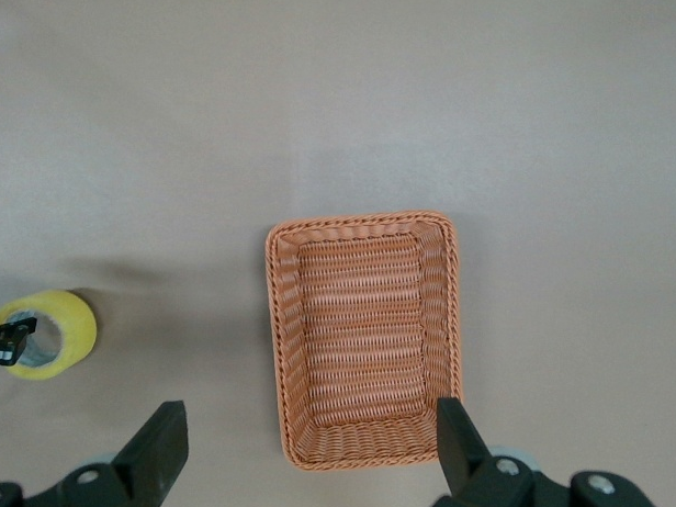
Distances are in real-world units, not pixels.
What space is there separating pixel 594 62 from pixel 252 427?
2.309ft

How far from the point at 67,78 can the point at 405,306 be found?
0.557 metres

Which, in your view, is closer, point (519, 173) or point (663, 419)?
point (519, 173)

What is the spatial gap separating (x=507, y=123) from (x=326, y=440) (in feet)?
1.675

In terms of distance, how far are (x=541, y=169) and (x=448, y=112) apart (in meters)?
0.154

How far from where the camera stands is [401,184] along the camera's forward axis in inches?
23.23

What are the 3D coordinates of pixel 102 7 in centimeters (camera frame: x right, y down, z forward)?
(-31.4, -32.8, 56.1)

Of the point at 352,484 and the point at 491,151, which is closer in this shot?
the point at 491,151

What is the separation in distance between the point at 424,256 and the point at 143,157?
0.410 metres

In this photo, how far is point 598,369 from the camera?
0.619 meters

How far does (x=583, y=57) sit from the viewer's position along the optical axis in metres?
0.572

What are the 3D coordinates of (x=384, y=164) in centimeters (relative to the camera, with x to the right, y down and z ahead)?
(6.5, -12.4, 58.7)

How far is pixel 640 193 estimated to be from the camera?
1.941 feet

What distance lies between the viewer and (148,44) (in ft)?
1.859

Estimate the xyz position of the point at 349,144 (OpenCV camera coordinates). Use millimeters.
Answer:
(16, -150, 584)

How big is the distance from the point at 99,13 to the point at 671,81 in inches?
30.76

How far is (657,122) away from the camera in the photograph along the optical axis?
0.581m

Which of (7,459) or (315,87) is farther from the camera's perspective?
(7,459)

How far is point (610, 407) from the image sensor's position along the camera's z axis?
0.625 metres

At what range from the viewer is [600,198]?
0.592 m

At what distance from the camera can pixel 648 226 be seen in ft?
1.957
